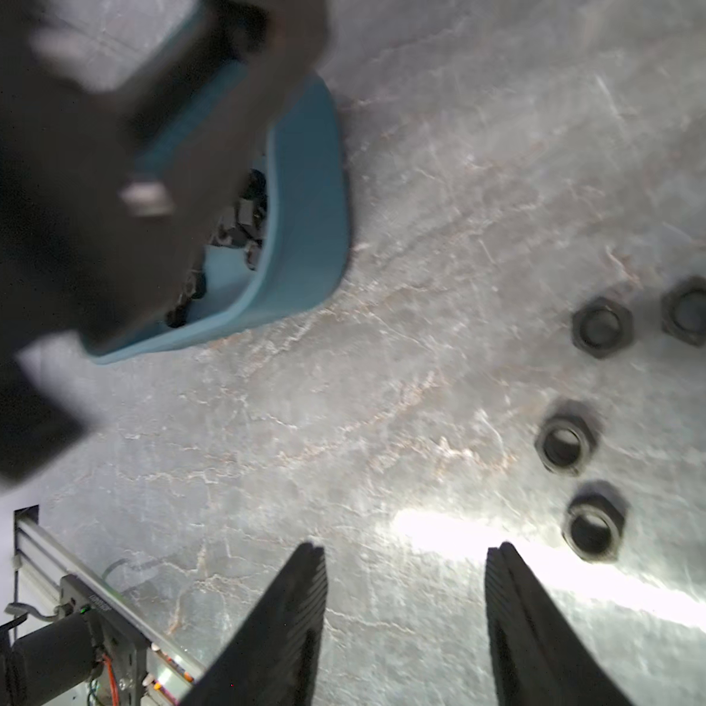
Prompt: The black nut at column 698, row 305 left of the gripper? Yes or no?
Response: No

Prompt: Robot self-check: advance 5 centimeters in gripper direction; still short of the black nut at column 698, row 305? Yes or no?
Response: Yes

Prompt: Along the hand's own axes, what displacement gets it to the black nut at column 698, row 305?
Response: 10.3 centimeters right; 3.8 centimeters up; 6.7 centimeters forward

